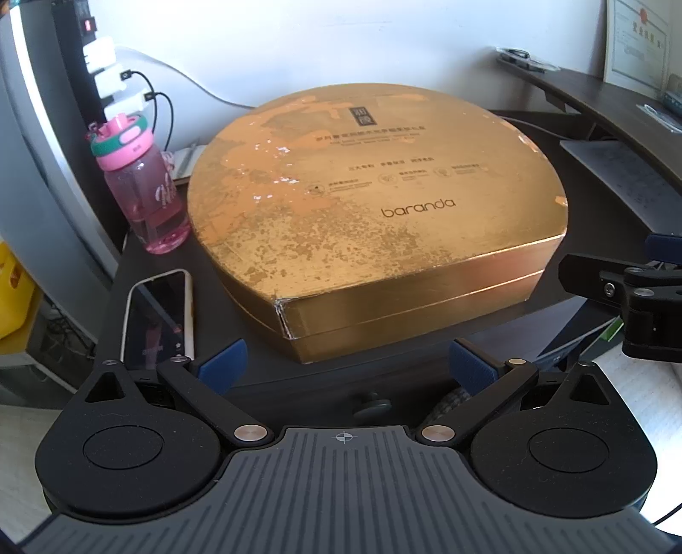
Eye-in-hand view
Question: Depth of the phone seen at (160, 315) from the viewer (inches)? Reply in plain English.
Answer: The scene depth at the phone seen at (160, 315) is 10.6 in.

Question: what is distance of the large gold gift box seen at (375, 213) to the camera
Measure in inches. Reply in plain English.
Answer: The large gold gift box seen at (375, 213) has a depth from the camera of 8.7 in.

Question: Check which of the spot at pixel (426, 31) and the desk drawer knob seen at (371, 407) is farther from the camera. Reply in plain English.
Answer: Comparing the desk drawer knob seen at (371, 407) and the spot at pixel (426, 31), the more distant object is the spot at pixel (426, 31).

